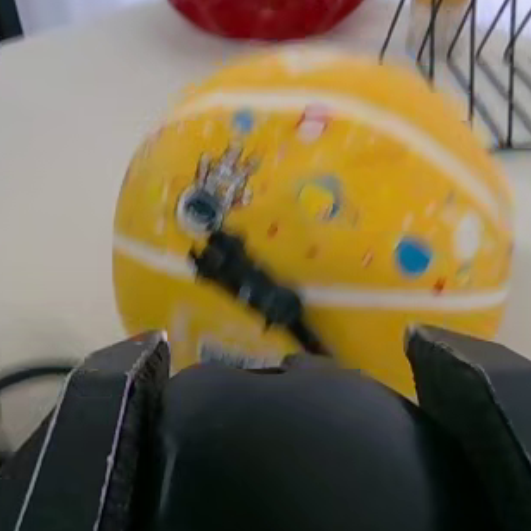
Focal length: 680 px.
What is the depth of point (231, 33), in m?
0.71
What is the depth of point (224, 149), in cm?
25.0
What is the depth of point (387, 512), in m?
0.07
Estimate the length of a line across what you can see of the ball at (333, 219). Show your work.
Physical size ≈ 16.0 cm
Edges: (117, 195), (513, 239)
Apparent size = √((513 - 117)² + (239 - 195)²) = 398 px
